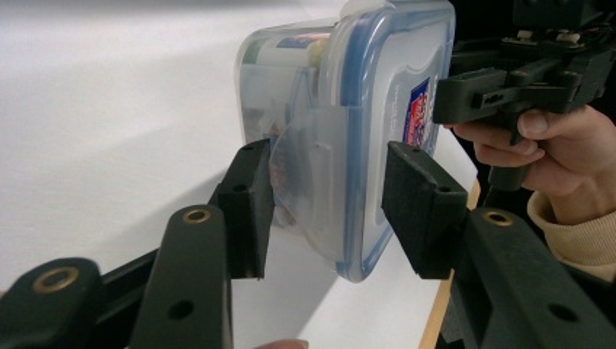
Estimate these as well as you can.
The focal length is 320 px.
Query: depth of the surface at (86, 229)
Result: 12.4 centimeters
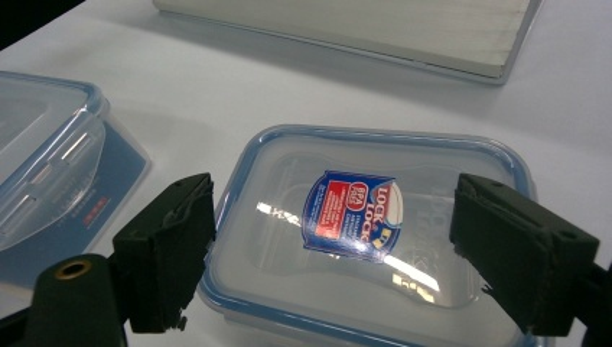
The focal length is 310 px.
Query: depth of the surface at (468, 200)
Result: 8.4 centimeters
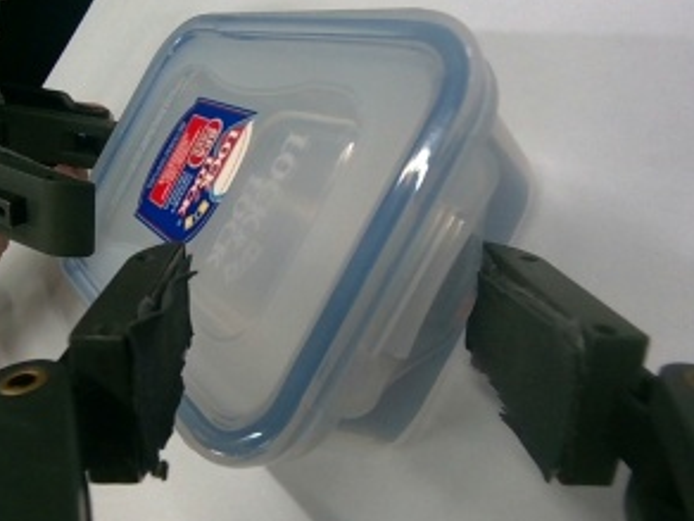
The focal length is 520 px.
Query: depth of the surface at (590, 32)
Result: 13.8 centimeters
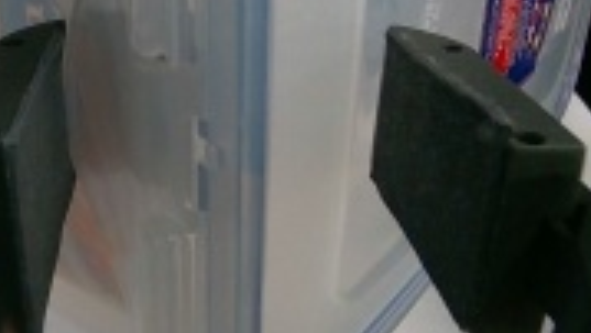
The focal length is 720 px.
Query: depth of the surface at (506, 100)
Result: 9.2 centimeters
